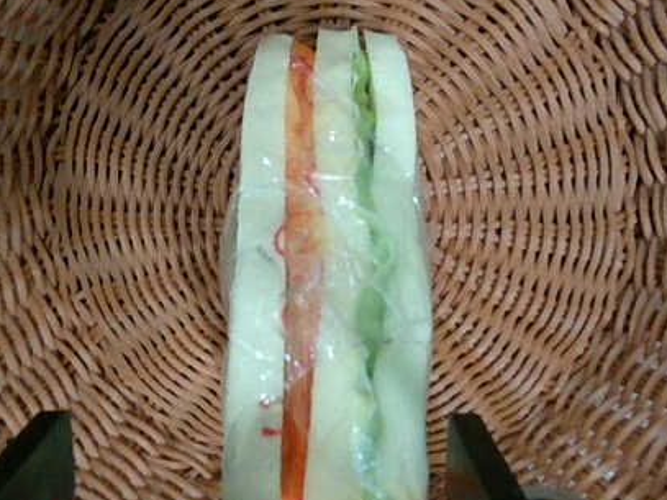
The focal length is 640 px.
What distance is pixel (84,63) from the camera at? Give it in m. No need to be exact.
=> 0.23 metres
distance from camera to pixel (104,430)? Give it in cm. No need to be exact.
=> 24 centimetres
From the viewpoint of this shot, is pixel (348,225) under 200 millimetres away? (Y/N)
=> Y
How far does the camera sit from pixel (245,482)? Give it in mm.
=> 135 millimetres
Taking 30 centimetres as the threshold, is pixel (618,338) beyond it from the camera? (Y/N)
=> N
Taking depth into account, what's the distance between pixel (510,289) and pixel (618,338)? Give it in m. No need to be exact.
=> 0.04 metres
